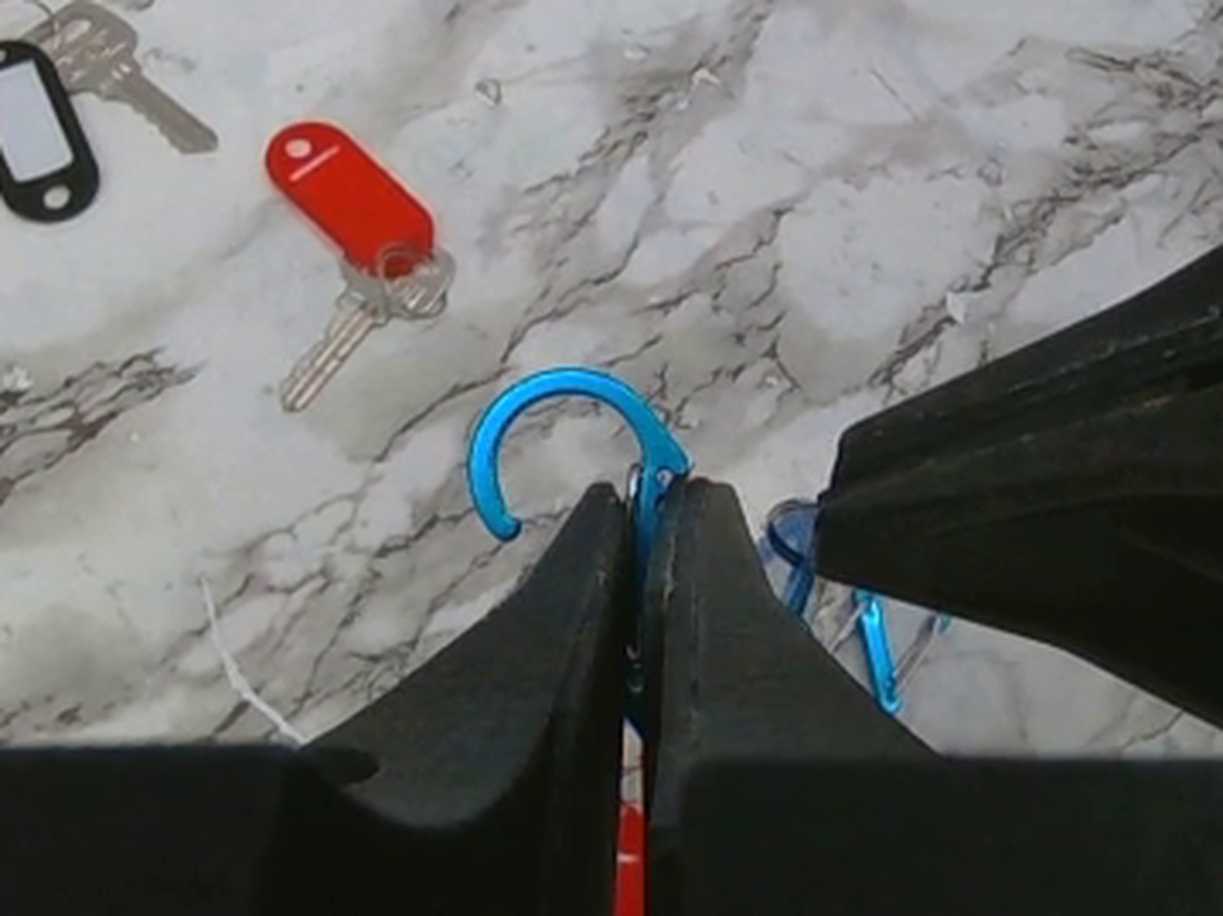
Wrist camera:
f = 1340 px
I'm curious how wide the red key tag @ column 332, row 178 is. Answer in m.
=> That'd be about 0.021 m.
